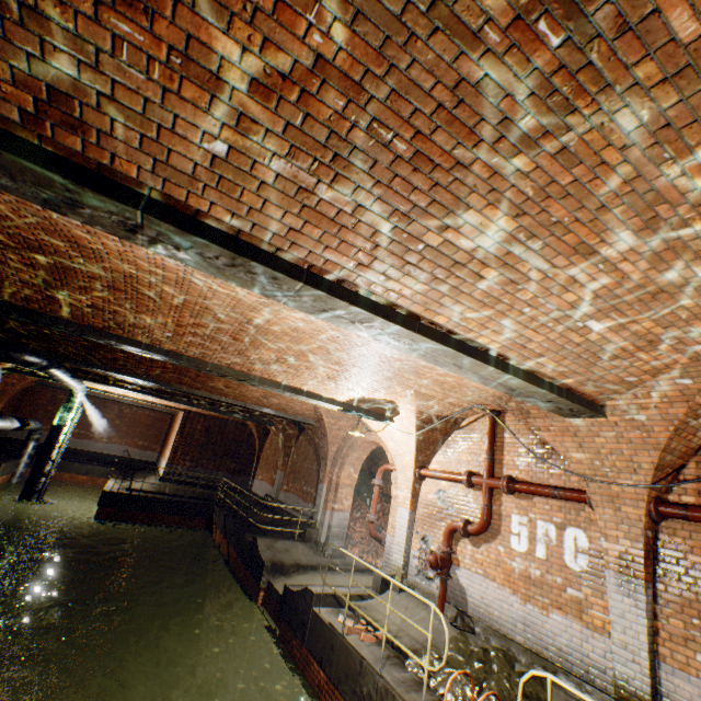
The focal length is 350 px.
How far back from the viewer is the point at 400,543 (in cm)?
891

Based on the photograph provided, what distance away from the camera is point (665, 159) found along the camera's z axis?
189cm

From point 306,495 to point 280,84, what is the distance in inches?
588

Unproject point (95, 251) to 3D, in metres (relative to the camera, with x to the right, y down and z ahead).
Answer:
(-3.04, -1.18, 4.18)

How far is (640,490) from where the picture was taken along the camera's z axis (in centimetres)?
496

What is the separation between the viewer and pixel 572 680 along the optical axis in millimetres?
5180

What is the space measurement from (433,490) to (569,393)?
5.15 meters

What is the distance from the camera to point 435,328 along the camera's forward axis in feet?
11.9

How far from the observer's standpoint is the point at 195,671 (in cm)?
1198

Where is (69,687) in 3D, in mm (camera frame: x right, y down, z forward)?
(-9143, 10961, 11406)

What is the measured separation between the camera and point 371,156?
2.11m

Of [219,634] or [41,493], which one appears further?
[41,493]

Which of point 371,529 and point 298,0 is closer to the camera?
point 298,0

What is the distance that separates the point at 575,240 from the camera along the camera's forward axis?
251cm

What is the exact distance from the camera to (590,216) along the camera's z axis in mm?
2311

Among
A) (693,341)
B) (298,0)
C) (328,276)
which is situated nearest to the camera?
(298,0)

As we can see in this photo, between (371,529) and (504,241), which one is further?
(371,529)

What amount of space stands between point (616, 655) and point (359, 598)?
16.6ft

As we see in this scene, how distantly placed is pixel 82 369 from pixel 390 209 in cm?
1561

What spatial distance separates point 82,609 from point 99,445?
14.1 meters

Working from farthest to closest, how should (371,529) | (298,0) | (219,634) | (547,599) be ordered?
(219,634), (371,529), (547,599), (298,0)

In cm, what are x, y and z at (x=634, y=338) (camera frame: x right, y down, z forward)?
(287, -12, 354)

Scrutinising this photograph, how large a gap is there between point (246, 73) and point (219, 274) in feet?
5.35
